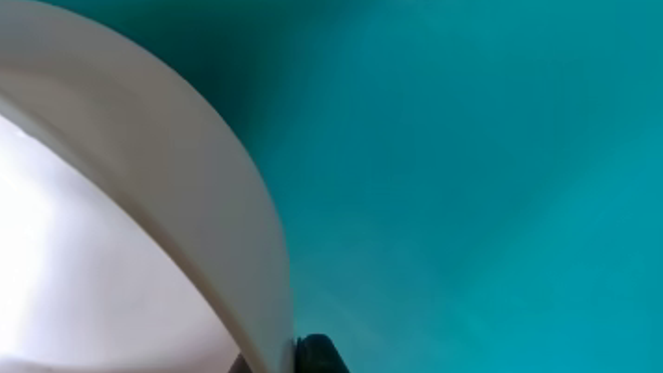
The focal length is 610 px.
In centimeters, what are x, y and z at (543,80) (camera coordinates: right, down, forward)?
(5.7, -2.9, 16.4)

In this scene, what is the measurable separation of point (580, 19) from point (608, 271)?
7.4 centimetres

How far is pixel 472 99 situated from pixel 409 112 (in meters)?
0.017

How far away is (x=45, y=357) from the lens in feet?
0.436

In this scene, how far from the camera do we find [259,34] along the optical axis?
0.159 metres

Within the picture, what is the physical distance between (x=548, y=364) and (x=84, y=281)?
14.1 cm

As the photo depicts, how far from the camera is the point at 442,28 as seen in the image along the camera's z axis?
0.523ft

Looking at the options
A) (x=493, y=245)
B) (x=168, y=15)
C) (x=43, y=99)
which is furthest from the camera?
(x=493, y=245)

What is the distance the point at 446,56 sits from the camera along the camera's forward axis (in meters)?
0.162

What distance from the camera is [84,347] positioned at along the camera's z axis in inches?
5.20

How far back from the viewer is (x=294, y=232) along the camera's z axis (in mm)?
178

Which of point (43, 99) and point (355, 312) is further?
point (355, 312)

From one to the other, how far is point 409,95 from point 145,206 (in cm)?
11.4

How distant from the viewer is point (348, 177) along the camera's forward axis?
0.566 feet

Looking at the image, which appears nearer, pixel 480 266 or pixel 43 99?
pixel 43 99

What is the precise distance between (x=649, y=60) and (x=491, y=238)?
0.209ft

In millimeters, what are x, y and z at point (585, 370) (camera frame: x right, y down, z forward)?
(78, 56, 194)

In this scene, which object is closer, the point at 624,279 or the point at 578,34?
the point at 578,34

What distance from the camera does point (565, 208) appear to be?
17.6 cm

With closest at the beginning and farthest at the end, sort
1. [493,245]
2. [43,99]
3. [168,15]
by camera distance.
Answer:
[43,99] → [168,15] → [493,245]

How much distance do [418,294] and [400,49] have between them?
73 millimetres

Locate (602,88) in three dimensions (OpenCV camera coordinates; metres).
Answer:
(0.073, -0.027, 0.165)

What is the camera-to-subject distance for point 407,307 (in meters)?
0.186
